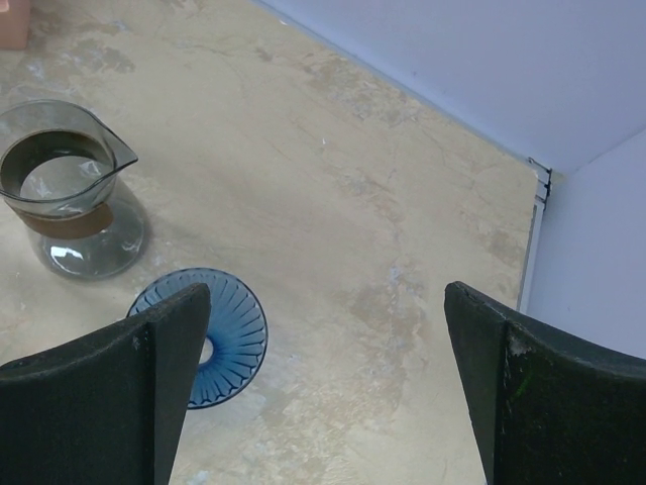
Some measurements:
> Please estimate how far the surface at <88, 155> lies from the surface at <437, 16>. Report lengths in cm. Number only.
41.9
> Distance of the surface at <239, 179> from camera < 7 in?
no
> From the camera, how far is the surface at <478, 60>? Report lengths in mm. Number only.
501
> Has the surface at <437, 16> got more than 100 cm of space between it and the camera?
no
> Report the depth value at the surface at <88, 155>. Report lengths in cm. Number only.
29.0
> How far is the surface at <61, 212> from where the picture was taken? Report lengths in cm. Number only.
23.9
